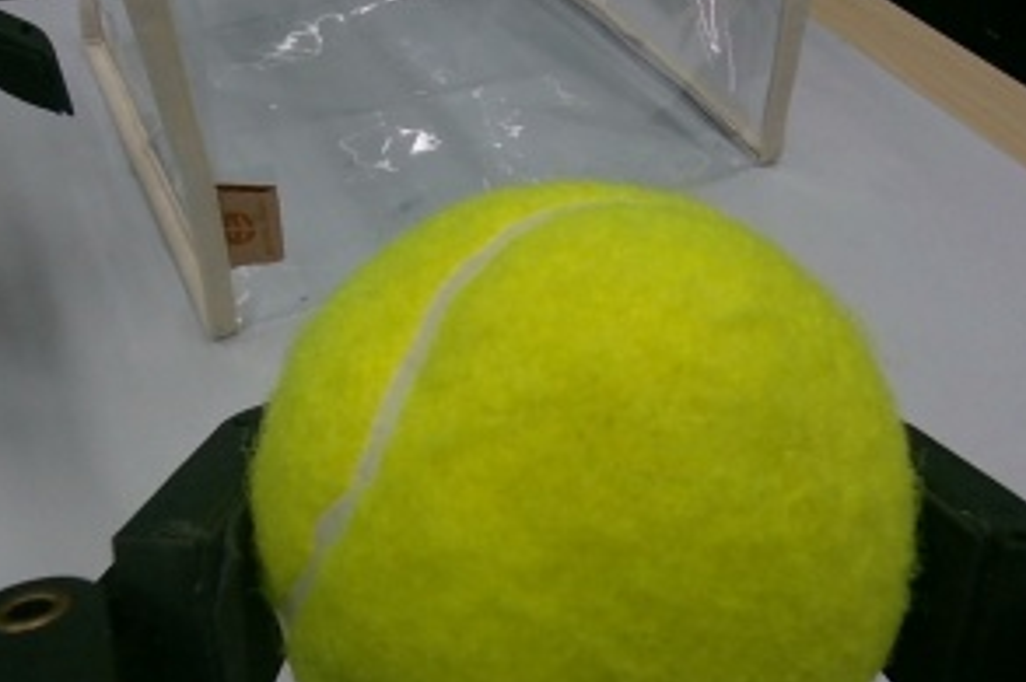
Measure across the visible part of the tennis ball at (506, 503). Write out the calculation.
Physical span: about 5.9 cm
Opposite edges: (253, 503), (912, 503)
Span in the image = 912 - 253 = 659 px
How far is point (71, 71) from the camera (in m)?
0.35
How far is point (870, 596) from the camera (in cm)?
6.5
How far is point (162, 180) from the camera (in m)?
0.30
